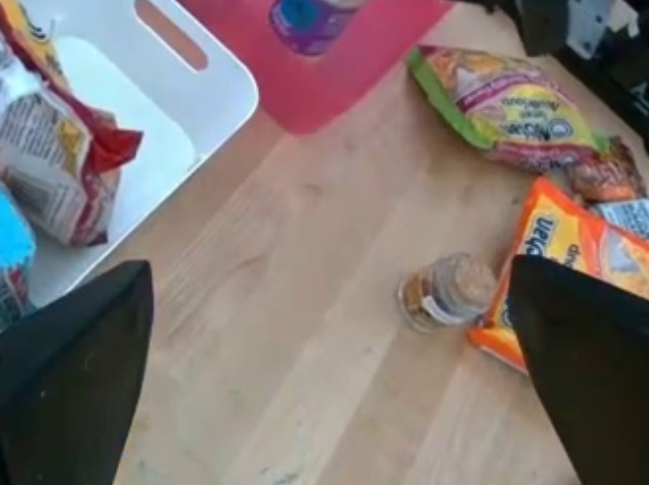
The depth at the spice jar located at 448,288 is 38.9 centimeters.
To fit around the spice jar located at 448,288, the fingers should spread 4.3 centimeters.
Along its longest axis, the spice jar located at 448,288 measures 6.3 centimeters.
